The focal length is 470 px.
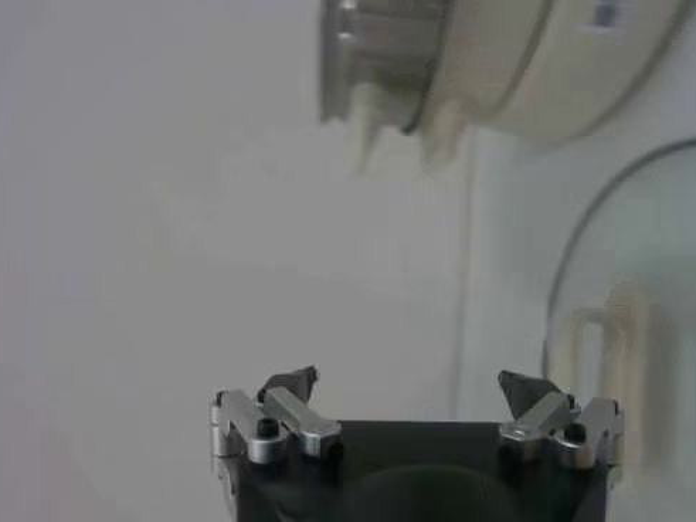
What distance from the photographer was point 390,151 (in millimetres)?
660

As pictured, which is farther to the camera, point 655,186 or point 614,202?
point 614,202

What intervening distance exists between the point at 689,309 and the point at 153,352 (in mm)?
631

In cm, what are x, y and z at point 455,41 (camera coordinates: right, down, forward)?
(6.4, -12.9, 27.0)

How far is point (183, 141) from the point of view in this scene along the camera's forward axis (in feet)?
2.168

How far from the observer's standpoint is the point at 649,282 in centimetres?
29.6

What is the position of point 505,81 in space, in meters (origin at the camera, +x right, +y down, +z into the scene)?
(0.103, -0.117, 0.297)

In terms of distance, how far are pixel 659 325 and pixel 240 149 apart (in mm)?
550

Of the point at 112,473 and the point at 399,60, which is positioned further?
the point at 112,473

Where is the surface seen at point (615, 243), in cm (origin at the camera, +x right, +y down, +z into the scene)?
(20.2, -1.3, 33.4)

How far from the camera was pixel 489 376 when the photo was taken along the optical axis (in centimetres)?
55.6

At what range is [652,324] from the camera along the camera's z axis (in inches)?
11.43

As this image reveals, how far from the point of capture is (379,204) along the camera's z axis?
0.663m

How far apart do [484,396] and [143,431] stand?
0.469 metres

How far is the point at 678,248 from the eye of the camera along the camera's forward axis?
10.73 inches

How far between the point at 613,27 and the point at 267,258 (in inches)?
19.80

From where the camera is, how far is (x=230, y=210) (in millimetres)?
663

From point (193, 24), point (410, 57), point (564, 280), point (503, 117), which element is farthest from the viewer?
point (193, 24)

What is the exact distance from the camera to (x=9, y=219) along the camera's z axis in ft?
2.171

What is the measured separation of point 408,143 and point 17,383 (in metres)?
0.629

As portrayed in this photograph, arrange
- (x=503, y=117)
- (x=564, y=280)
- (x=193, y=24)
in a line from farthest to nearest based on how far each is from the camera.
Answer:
(x=193, y=24) → (x=564, y=280) → (x=503, y=117)

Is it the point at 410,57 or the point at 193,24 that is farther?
the point at 193,24
